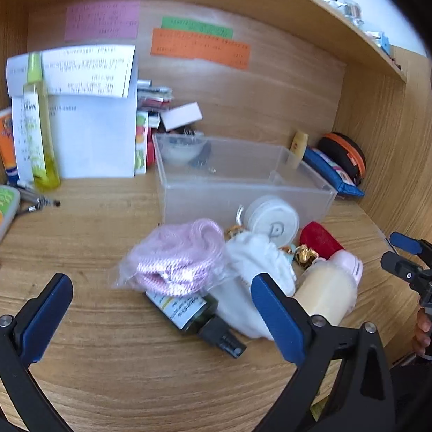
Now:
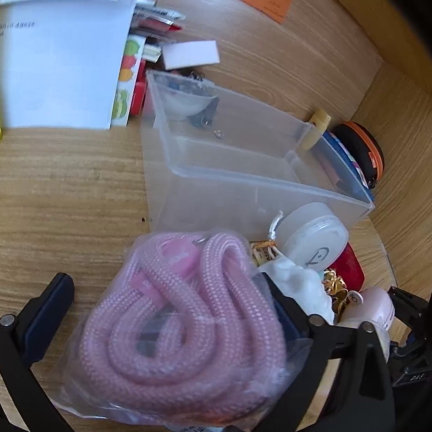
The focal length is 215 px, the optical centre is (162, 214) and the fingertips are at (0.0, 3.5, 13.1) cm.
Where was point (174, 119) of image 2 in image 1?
[177, 164]
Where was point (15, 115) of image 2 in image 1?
[68, 169]
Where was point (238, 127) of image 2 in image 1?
[226, 162]
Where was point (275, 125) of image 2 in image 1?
[257, 154]
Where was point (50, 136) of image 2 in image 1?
[95, 183]
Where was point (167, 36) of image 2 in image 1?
[162, 108]
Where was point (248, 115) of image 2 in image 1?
[230, 152]
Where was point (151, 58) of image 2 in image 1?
[154, 125]
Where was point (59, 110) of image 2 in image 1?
[99, 165]
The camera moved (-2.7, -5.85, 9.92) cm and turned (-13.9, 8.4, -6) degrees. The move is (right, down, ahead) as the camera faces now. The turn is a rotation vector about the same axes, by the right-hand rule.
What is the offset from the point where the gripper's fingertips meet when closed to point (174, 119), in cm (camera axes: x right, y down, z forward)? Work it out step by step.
Match in image 1: (177, 164)
Lens distortion: small
Corrected for the turn = (177, 164) rotated by (13.9, -8.4, 6) degrees = (154, 105)
Shift in x = 154 - 174 = -20 px
Pixels from centre = 154 - 162 = -8 px
Depth = (focal length × move right - pixels from centre × move ahead) / shift = (215 × (-2.7) - (-8) × 9.92) / (-20) = (-580.5 - (-79.36)) / (-20) = -501.14 / (-20) = 25.1 cm
Right of the camera ≈ 1.6 cm
Down from the camera ≈ -11.9 cm
Offset = (right, down, depth) - fingertips = (1.6, -11.9, 25.1) - (0.0, 3.5, 13.1) = (1.6, -15.4, 12.0) cm
Would closing now pinch that exact spot? no
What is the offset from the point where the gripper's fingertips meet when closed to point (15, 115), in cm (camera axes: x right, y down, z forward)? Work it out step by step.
Match in image 1: (68, 169)
Lens distortion: too large to triangulate
Estimated depth ≈ 18.3 cm
Right of the camera ≈ -16.7 cm
Down from the camera ≈ -11.2 cm
Offset = (right, down, depth) - fingertips = (-16.7, -11.2, 18.3) - (0.0, 3.5, 13.1) = (-16.7, -14.7, 5.2) cm
Would closing now pinch that exact spot? no
